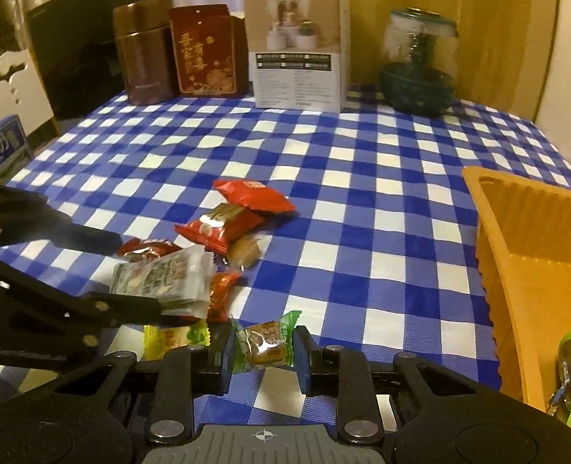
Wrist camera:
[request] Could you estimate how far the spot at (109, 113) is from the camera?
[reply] 51.9 centimeters
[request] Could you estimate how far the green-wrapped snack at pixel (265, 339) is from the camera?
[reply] 13.8 centimeters
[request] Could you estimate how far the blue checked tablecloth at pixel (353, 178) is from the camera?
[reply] 33.8 centimeters
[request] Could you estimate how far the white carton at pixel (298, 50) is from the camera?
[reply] 41.5 centimeters
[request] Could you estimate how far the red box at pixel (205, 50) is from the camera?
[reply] 46.9 centimeters
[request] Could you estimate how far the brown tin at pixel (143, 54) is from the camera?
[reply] 47.1 centimeters
